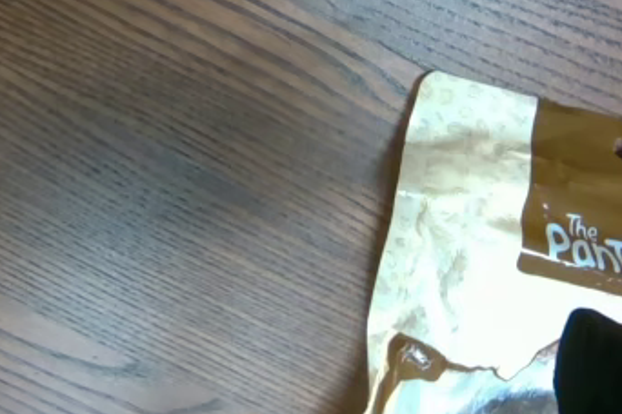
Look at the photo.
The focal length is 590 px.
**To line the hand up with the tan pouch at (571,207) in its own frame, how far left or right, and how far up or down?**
11.9 cm to the right, 4.1 cm down

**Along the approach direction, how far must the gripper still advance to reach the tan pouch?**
roughly 10.3 cm

